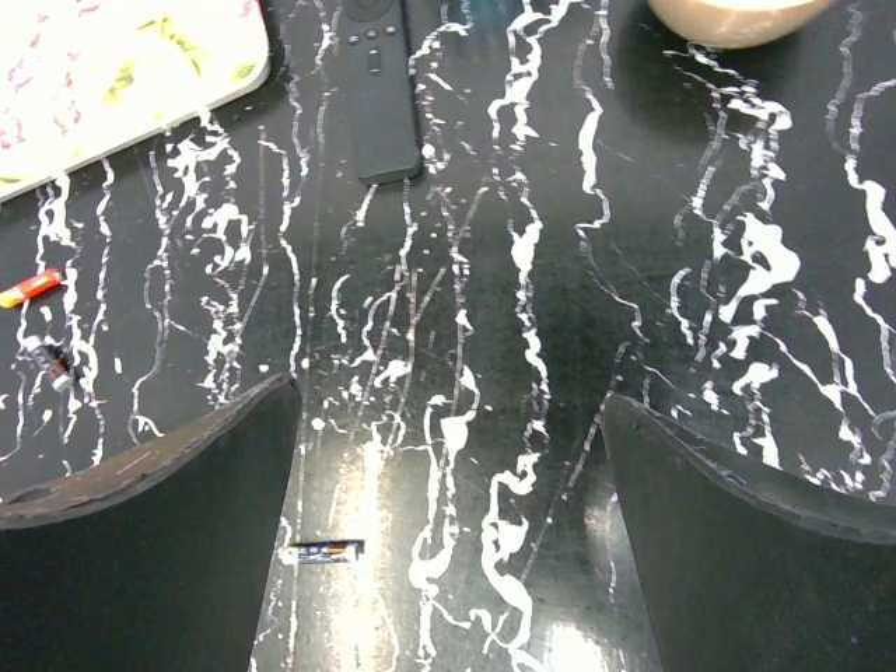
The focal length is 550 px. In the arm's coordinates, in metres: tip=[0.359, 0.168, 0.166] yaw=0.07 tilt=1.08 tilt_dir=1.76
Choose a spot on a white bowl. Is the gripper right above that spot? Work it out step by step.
White bowl: pixel (730, 24)
Going straight down, the gripper lands at: (513, 430)
Offset right in the picture ≈ 0.114 m
Offset up in the picture ≈ 0.184 m
Picture right, in the arm's axes = (cos(yaw), sin(yaw)) = (cos(0.07), sin(0.07)) = (0.998, 0.070)
Picture up, in the arm's axes = (-sin(yaw), cos(yaw)) = (-0.070, 0.998)
Move = offset right × picture right + offset up × picture up = 0.114 × (0.998, 0.070) + 0.184 × (-0.070, 0.998) = (0.101, 0.192) m
New position = tip + move = (0.359, 0.168) + (0.101, 0.192) = (0.460, 0.360) m
Distance to move = √(0.101² + 0.192²) = 0.217 m
Lined up (within 0.02 m)? 0.217 ≥ 0.02, so no
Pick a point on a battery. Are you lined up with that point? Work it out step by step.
Battery: pixel (38, 350)
Going straight down, the gripper lands at: (513, 430)
Offset right in the picture ≈ -0.302 m
Offset up in the picture ≈ 0.055 m
Picture right, in the arm's axes = (cos(yaw), sin(yaw)) = (cos(0.07), sin(0.07)) = (0.998, 0.070)
Picture up, in the arm's axes = (-sin(yaw), cos(yaw)) = (-0.070, 0.998)
Move = offset right × picture right + offset up × picture up = -0.302 × (0.998, 0.070) + 0.055 × (-0.070, 0.998) = (-0.305, 0.034) m
New position = tip + move = (0.359, 0.168) + (-0.305, 0.034) = (0.054, 0.202) m
Distance to move = √((-0.305)² + 0.034²) = 0.307 m
Lined up (within 0.02 m)? 0.307 ≥ 0.02, so no
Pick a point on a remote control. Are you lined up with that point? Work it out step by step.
Remote control: pixel (374, 35)
Going straight down, the gripper lands at: (513, 430)
Offset right in the picture ≈ -0.074 m
Offset up in the picture ≈ 0.240 m
Picture right, in the arm's axes = (cos(yaw), sin(yaw)) = (cos(0.07), sin(0.07)) = (0.998, 0.070)
Picture up, in the arm's axes = (-sin(yaw), cos(yaw)) = (-0.070, 0.998)
Move = offset right × picture right + offset up × picture up = -0.074 × (0.998, 0.070) + 0.240 × (-0.070, 0.998) = (-0.091, 0.234) m
New position = tip + move = (0.359, 0.168) + (-0.091, 0.234) = (0.268, 0.402) m
Distance to move = √((-0.091)² + 0.234²) = 0.251 m
Lined up (within 0.02 m)? 0.251 ≥ 0.02, so no
